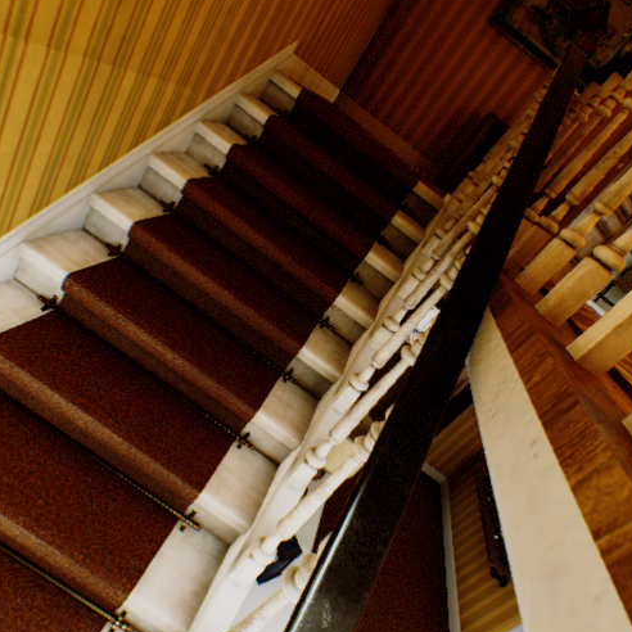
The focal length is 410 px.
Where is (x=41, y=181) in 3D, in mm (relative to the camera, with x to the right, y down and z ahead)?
(-1163, -574, 1812)

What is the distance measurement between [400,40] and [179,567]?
5.23 metres

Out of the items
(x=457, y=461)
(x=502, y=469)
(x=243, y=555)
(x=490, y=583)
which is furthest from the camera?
(x=457, y=461)

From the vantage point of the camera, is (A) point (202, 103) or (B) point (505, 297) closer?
(B) point (505, 297)

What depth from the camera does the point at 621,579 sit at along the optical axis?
47 cm

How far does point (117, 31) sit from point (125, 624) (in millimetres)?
2313

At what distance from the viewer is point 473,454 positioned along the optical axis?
6.27 metres

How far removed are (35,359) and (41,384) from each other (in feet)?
0.42

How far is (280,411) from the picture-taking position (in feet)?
6.80

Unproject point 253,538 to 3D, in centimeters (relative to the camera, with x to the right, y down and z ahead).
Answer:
(-25, 93, 175)

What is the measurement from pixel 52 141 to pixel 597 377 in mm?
2108

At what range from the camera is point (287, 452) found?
2.09 meters

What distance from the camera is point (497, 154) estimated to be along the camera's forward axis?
268 cm

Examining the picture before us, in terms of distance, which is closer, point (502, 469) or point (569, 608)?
point (569, 608)

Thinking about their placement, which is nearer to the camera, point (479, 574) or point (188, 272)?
point (188, 272)

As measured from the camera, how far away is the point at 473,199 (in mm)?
2509

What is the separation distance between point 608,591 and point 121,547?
67.7 inches

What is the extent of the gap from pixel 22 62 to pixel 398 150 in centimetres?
426

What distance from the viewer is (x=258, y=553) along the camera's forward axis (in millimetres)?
1581

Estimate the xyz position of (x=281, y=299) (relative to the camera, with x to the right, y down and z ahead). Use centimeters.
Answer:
(-19, -10, 243)

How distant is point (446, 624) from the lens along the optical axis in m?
4.61

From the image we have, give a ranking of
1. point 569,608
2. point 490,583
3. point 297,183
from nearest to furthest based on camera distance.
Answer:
point 569,608
point 297,183
point 490,583

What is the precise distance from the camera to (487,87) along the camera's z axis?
177 inches
